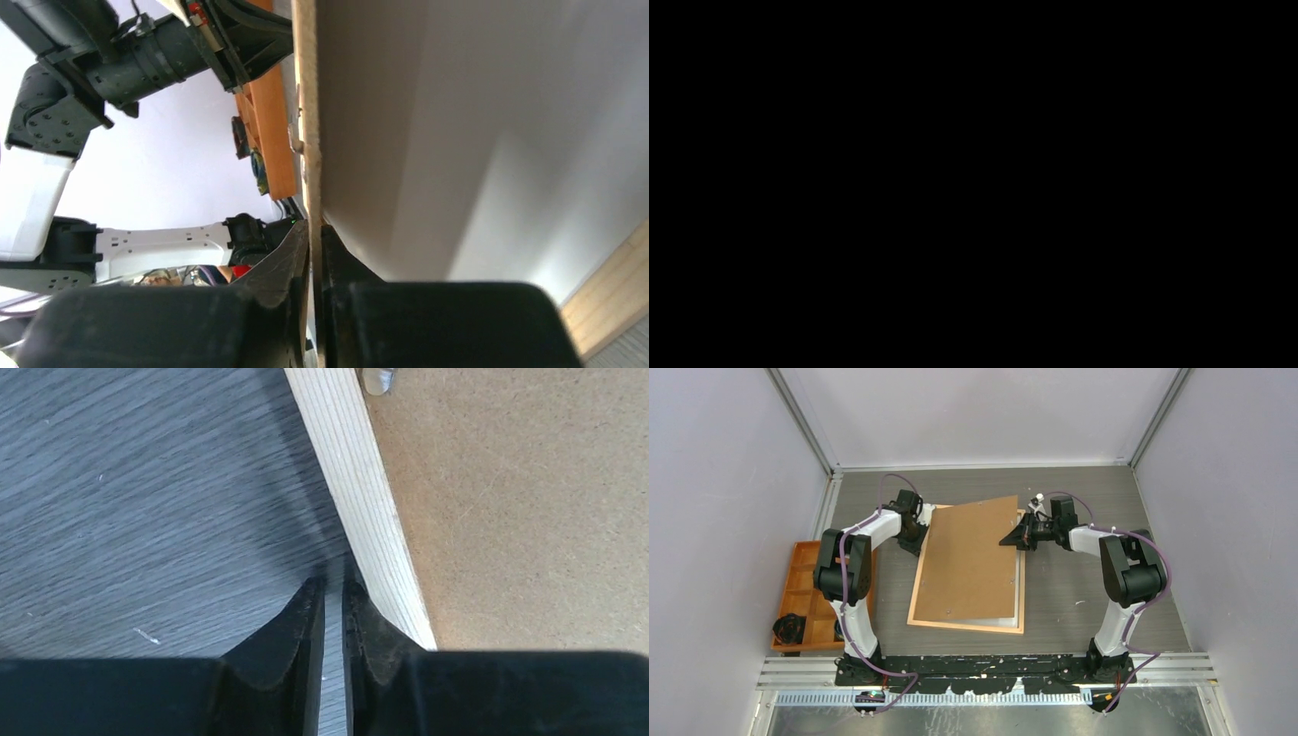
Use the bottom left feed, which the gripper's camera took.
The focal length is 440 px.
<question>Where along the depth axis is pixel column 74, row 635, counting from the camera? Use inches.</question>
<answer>6.5</answer>
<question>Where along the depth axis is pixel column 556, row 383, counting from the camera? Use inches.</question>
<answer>4.3</answer>
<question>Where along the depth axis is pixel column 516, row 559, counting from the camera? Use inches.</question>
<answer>5.5</answer>
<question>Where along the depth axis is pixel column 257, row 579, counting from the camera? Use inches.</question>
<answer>5.9</answer>
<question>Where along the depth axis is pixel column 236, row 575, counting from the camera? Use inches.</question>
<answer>5.9</answer>
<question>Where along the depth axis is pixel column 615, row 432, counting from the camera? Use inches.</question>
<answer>4.6</answer>
